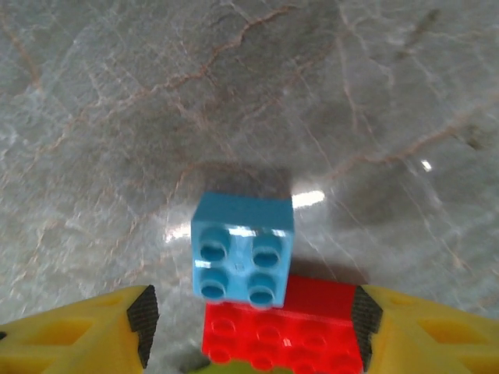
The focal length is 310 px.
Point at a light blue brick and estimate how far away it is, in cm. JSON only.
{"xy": [243, 258], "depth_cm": 9.7}
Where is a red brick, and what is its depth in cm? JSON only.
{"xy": [281, 331], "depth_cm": 11.0}
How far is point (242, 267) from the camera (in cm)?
9.8
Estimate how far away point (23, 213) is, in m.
0.121
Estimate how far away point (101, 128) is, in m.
0.102
